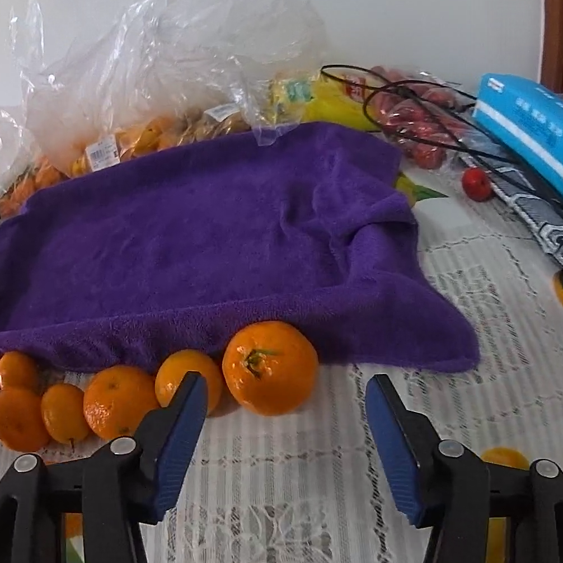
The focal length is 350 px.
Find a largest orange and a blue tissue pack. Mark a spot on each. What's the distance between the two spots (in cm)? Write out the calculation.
Largest orange: at (269, 367), depth ≈ 14.1 cm
Blue tissue pack: at (553, 141), depth ≈ 20.1 cm
Difference across the image ≈ 27.6 cm
Depth difference = 20.1 − 14.1 = 6.0 cm
Straight-line distance = √(difference across the image² + depth difference²) = √(27.6² + 6.0²) = 28.2 cm
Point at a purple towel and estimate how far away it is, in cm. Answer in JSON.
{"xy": [189, 242], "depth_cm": 25.2}
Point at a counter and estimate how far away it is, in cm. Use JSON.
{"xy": [502, 415], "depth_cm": 14.0}
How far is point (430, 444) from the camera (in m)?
0.08
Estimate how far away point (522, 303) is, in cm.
17.8
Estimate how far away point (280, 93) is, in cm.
31.9
